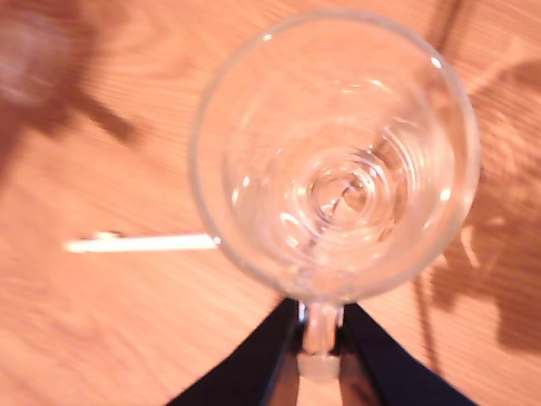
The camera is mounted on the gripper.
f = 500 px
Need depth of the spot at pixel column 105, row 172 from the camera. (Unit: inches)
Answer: 12.6 in.
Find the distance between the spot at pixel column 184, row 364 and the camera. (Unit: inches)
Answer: 11.4 in.
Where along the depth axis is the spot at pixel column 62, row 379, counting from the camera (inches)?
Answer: 12.7 in.
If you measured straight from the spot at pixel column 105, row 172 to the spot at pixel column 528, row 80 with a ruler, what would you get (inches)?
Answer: 9.5 in.
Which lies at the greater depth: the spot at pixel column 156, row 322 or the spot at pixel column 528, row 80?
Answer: The spot at pixel column 156, row 322.
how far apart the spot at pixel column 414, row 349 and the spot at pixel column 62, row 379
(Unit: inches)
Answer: 8.5 in.
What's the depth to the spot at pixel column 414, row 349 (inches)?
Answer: 9.5 in.
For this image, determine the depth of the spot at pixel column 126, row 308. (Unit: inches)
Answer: 12.1 in.
